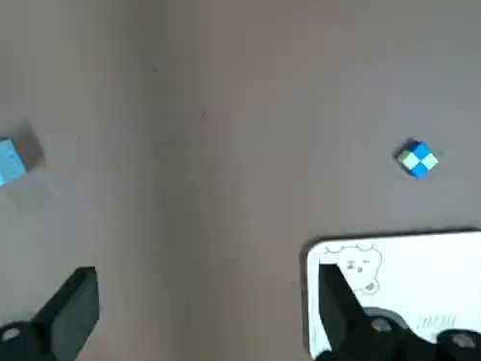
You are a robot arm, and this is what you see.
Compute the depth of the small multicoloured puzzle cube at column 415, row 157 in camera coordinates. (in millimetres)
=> 565 millimetres.
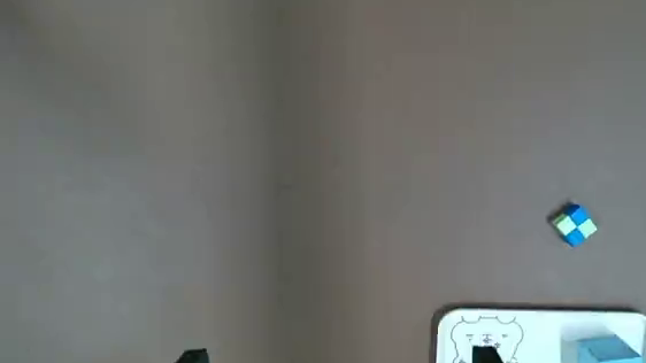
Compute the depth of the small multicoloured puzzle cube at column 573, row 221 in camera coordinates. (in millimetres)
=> 589 millimetres.
